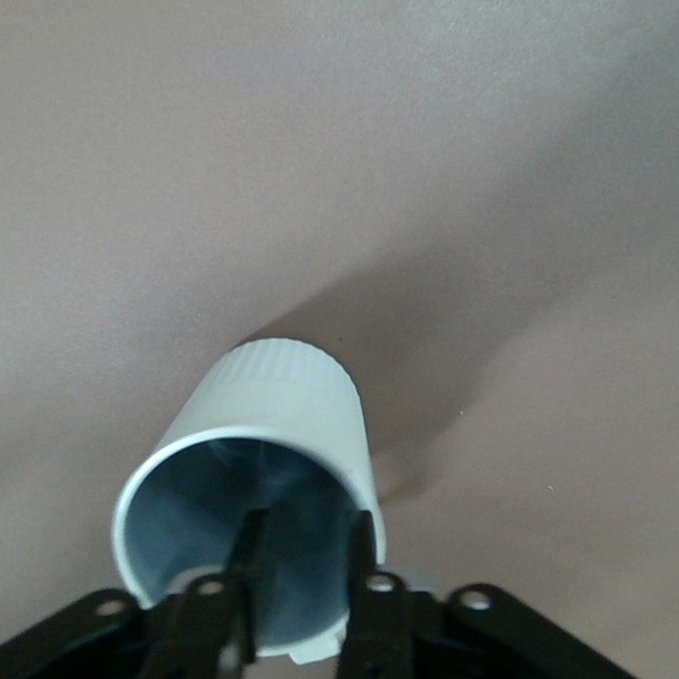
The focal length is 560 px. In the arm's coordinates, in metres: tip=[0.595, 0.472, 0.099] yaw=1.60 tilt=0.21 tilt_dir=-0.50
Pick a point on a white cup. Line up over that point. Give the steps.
White cup: pixel (266, 435)
Going straight down, the gripper lands at: (342, 404)
Offset right in the picture ≈ -0.011 m
Offset up in the picture ≈ 0.035 m, after correcting for the viewing angle (in raw pixels, the point is below the landing spot)
Picture right, in the arm's axes = (cos(yaw), sin(yaw)) = (cos(1.60), sin(1.60)) = (-0.029, 1.000)
Picture up, in the arm's axes = (-sin(yaw), cos(yaw)) = (-1.000, -0.029)
Move = offset right × picture right + offset up × picture up = -0.011 × (-0.029, 1.000) + 0.035 × (-1.000, -0.029) = (-0.035, -0.012) m
New position = tip + move = (0.595, 0.472) + (-0.035, -0.012) = (0.560, 0.460) m
Distance to move = √((-0.035)² + (-0.012)²) = 0.037 m
Lined up already (within 0.02 m)? 0.037 ≥ 0.02, so no
